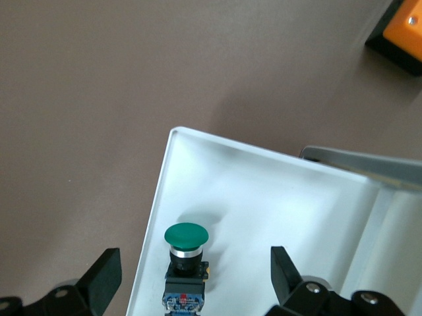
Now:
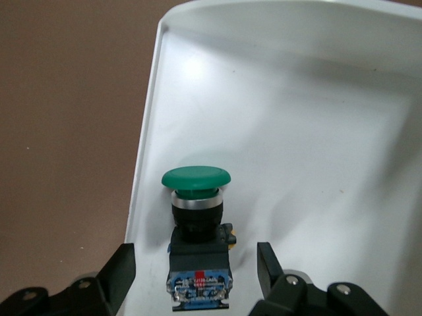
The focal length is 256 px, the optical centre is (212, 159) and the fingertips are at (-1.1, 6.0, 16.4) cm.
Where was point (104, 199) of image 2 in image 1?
[123, 222]
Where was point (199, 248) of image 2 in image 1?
[184, 280]
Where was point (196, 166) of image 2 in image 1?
[188, 224]
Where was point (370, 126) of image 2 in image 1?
[310, 205]
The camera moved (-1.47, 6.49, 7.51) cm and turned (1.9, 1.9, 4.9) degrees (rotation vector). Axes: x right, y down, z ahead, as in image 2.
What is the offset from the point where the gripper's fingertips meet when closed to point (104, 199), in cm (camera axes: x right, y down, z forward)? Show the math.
In image 1: (123, 222)
Lens distortion: small
With the camera's turn undone = (123, 222) rotated by (-1.9, -1.9, -4.9) degrees = (119, 240)
Disparity in y = 240 − 199 = 41 px
Pixels from centre = 240 − 159 = 81 px
Depth = (focal length × move down − pixels from centre × move ahead) / disparity = (256 × 6.49 − 81 × 7.51) / 41 = (1661.44 − 608.31) / 41 = 1053.13 / 41 = 25.7 cm
Right of the camera = (x − centre x) × depth / focal length = (104 − 212) × 25.7 / 256 = -10.8 cm
Down from the camera = (y − centre y) × depth / focal length = (199 − 159) × 25.7 / 256 = 4.0 cm
From the fingertips = (right, down, depth) − fingertips = (-10.8, 4.0, 25.7) − (-1.1, 6.0, 16.4) = (-9.7, -2.0, 9.3) cm
Would the fingertips close on that exact spot? no
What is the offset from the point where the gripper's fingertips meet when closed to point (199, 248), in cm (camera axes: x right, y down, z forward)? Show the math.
In image 1: (184, 280)
Lens distortion: small
With the camera's turn undone = (184, 280) rotated by (-1.9, -1.9, -4.9) degrees = (186, 293)
Disparity in y = 293 − 248 = 45 px
Pixels from centre = 293 − 159 = 134 px
Depth = (focal length × move down − pixels from centre × move ahead) / disparity = (256 × 6.49 − 134 × 7.51) / 45 = (1661.44 − 1006.34) / 45 = 655.1 / 45 = 14.6 cm
Right of the camera = (x − centre x) × depth / focal length = (199 − 212) × 14.6 / 256 = -0.7 cm
Down from the camera = (y − centre y) × depth / focal length = (248 − 159) × 14.6 / 256 = 5.1 cm
From the fingertips = (right, down, depth) − fingertips = (-0.7, 5.1, 14.6) − (-1.1, 6.0, 16.4) = (0.4, -0.9, -1.8) cm
Would the fingertips close on that exact spot? maybe
